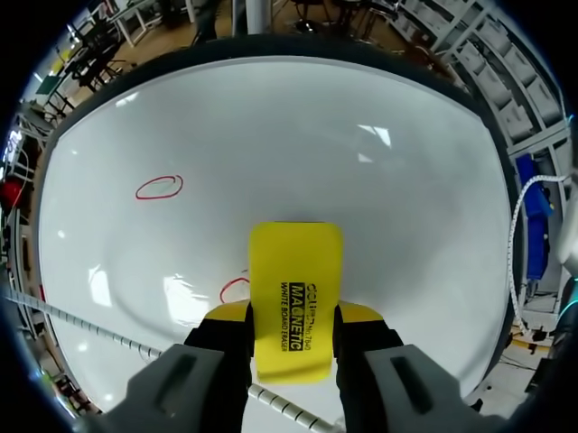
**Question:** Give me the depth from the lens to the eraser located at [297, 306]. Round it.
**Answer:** Around 9 centimeters

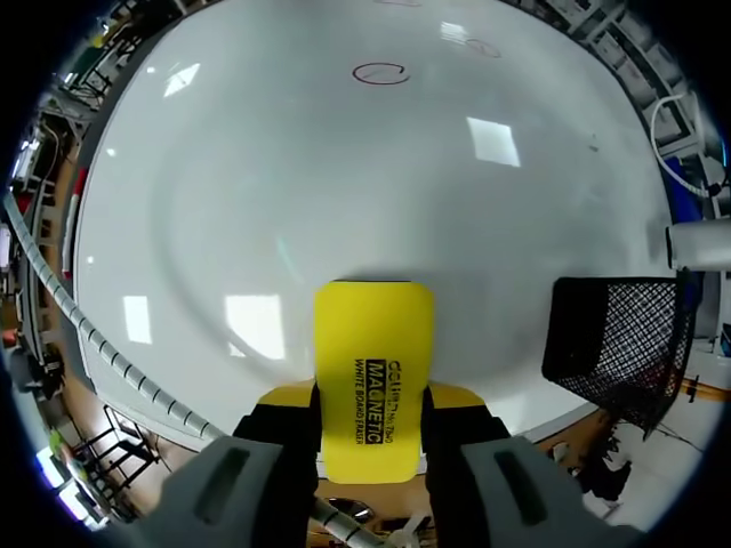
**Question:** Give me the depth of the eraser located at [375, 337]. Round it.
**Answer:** Around 9 centimeters

